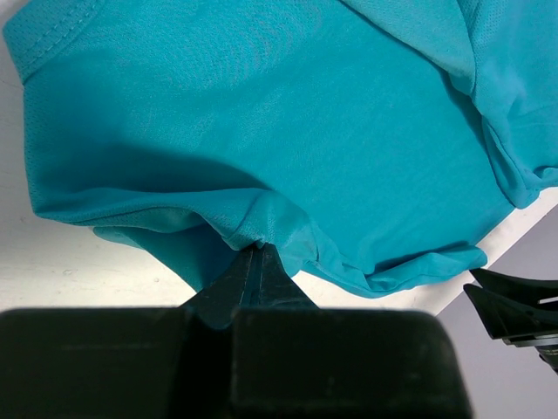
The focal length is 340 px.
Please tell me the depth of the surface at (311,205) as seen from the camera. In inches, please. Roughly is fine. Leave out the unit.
10

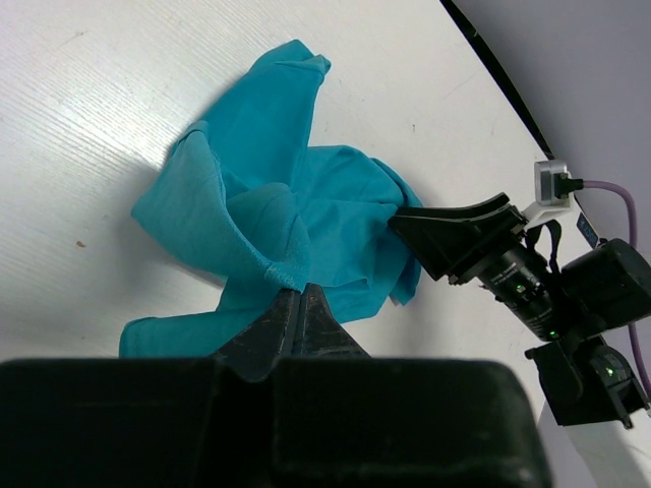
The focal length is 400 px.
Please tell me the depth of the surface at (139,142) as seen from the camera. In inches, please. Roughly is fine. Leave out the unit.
14

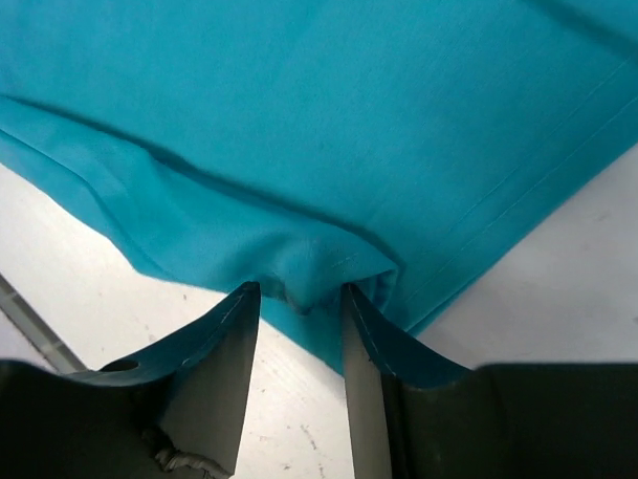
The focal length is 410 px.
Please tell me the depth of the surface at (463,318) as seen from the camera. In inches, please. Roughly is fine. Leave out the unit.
6

